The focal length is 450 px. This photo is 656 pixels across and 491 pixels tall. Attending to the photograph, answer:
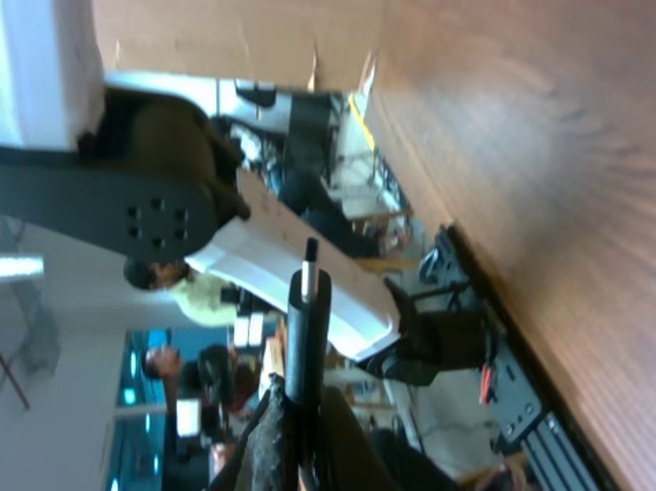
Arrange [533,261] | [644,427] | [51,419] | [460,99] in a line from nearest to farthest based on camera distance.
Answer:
[644,427], [533,261], [460,99], [51,419]

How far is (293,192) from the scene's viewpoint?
2160mm

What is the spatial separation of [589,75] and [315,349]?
385mm

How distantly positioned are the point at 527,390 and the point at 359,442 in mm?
391

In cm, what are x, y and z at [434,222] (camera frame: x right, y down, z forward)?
(14.8, -3.2, 62.1)

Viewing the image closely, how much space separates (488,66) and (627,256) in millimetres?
267

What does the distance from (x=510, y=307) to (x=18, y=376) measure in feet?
15.40

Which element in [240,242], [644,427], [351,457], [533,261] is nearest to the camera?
[351,457]

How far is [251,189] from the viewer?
0.910ft

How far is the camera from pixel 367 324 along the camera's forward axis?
1.152 feet

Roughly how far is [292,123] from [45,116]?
10.962ft

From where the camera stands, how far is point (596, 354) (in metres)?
0.36

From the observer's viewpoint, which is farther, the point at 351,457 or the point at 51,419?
the point at 51,419

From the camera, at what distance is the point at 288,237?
28.2 centimetres

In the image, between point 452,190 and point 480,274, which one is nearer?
point 480,274

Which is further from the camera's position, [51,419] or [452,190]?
[51,419]

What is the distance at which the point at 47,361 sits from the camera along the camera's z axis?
4.14 metres

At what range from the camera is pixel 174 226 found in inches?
8.83

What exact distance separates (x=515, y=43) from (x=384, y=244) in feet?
6.47

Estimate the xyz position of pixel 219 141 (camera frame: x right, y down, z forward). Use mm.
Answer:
(-66, -64, 270)

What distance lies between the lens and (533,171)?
42.9 cm

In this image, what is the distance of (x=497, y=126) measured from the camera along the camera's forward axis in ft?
1.57

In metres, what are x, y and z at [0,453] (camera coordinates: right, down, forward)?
(-2.567, 1.634, 3.391)
